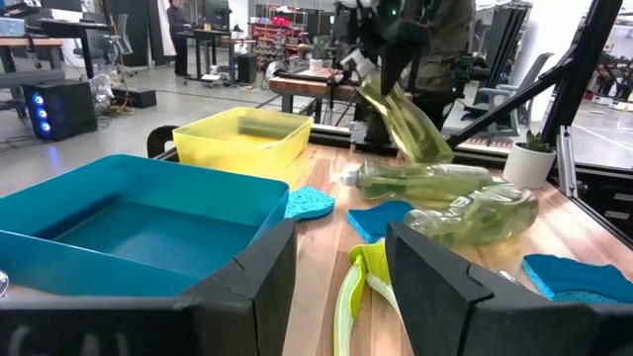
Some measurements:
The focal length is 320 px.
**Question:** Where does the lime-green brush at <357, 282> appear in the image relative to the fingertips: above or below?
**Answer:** Below.

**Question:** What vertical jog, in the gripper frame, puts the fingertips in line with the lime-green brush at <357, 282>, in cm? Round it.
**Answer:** Down: 14 centimeters.

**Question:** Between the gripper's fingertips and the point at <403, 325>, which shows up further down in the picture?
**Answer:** The point at <403, 325>.

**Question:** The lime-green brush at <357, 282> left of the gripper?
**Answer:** No.

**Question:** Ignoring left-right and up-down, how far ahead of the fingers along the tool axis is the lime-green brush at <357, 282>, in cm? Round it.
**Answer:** 16 centimeters.

